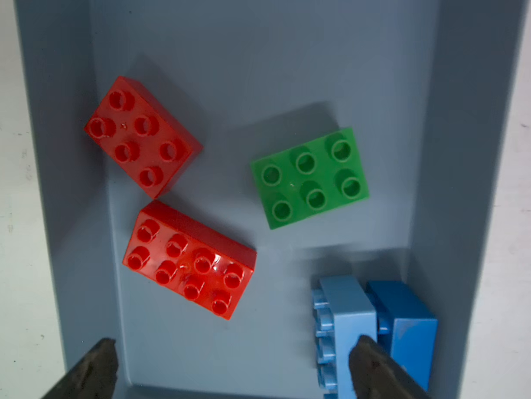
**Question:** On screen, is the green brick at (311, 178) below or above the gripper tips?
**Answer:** above

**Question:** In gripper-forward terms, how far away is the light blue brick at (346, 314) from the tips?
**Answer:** 32 millimetres

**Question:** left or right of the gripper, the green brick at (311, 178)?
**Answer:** right

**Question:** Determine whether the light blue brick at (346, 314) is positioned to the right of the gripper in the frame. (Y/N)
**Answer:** Y

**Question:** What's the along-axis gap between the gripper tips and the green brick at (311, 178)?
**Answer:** 57 millimetres

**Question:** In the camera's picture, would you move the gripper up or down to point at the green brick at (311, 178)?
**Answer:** up

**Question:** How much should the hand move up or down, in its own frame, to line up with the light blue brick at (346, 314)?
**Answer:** 21 millimetres down

